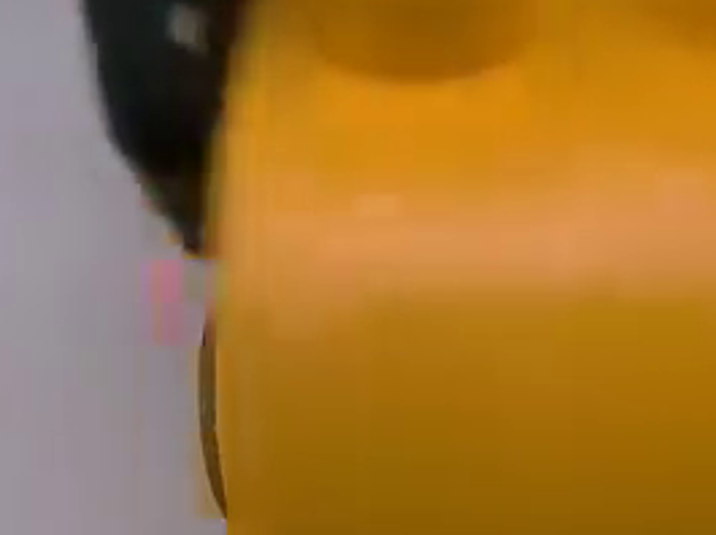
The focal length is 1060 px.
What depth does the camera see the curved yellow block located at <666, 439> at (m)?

0.037

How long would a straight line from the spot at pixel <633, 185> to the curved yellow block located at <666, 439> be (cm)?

0.9

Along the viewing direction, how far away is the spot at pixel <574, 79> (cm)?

4.2

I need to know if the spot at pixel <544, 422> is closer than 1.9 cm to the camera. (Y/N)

N

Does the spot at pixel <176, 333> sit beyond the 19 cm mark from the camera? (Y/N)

N

